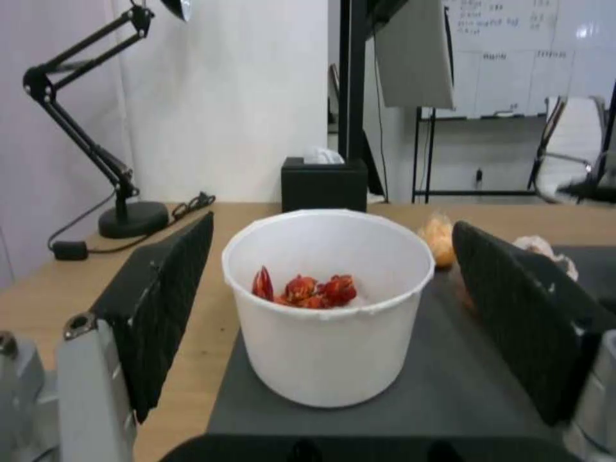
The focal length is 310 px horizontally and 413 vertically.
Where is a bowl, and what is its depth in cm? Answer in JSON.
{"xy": [327, 314], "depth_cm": 24.7}
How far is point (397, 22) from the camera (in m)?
1.72
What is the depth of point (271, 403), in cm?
30.6
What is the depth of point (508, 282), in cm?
9.2
